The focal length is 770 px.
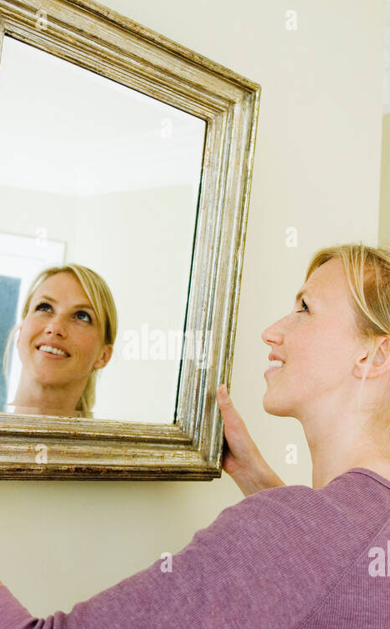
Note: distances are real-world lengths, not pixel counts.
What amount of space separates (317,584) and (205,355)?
0.69 m

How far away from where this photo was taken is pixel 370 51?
2.20 meters

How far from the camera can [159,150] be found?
1484mm

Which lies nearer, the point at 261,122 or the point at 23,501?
the point at 23,501

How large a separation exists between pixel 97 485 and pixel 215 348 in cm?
36

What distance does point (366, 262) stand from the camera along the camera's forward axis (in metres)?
1.28

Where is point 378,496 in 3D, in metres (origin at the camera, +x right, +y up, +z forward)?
(0.24, -0.24, 1.00)

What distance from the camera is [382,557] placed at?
3.02ft

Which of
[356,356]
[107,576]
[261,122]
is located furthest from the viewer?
[261,122]

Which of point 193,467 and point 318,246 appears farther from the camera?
point 318,246

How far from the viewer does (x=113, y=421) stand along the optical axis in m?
1.36

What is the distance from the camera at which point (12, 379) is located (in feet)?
3.95

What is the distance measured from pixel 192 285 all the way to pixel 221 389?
8.4 inches

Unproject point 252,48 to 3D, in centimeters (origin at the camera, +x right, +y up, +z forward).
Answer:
(13, 59, 180)

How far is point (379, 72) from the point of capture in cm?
222

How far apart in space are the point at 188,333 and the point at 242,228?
9.7 inches

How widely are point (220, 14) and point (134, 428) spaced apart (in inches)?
36.2

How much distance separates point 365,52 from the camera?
7.15 feet

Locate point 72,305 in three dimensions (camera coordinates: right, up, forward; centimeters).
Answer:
(-21, 1, 131)

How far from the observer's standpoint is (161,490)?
1545 mm

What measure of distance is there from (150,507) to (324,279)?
577 mm

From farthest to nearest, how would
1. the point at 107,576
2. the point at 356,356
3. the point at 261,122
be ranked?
the point at 261,122
the point at 107,576
the point at 356,356

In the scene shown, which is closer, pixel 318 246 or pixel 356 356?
pixel 356 356
